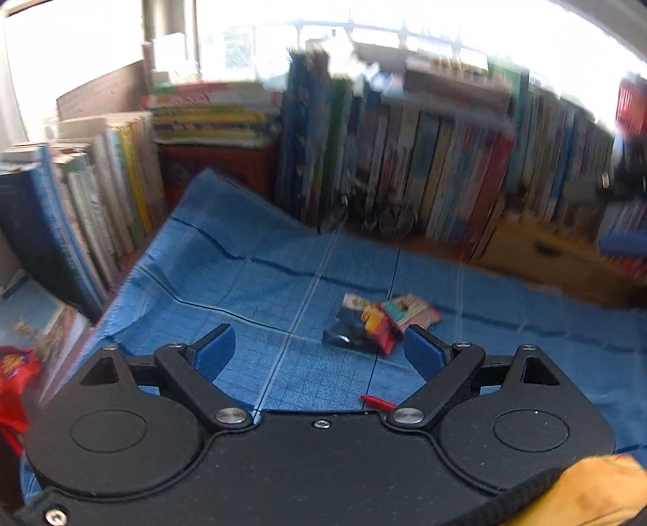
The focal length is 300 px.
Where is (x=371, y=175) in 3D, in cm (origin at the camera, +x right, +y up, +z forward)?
(7.8, 12.9, 47.1)

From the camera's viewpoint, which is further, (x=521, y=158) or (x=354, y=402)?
(x=521, y=158)

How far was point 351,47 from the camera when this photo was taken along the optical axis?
1.567 feet

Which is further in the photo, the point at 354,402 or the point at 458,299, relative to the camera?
the point at 458,299

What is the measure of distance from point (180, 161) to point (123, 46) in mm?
361

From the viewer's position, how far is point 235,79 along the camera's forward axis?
39.1 cm

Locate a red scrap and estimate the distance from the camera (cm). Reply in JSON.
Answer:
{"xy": [378, 401], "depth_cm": 30.4}

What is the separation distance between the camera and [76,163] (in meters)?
0.291

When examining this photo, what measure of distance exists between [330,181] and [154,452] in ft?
1.544

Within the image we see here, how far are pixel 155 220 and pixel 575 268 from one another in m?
0.777

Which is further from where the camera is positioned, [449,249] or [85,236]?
[449,249]

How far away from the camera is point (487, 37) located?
0.441 meters

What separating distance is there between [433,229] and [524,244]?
16.7 cm

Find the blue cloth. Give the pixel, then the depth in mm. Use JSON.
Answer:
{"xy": [251, 307], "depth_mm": 391}

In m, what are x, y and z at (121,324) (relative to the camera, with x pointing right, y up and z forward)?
(-0.237, -0.080, 0.297)

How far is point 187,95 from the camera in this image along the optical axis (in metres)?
0.415

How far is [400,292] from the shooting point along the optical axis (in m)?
0.424

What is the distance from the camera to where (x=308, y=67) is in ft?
1.139

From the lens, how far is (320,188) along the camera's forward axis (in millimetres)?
492
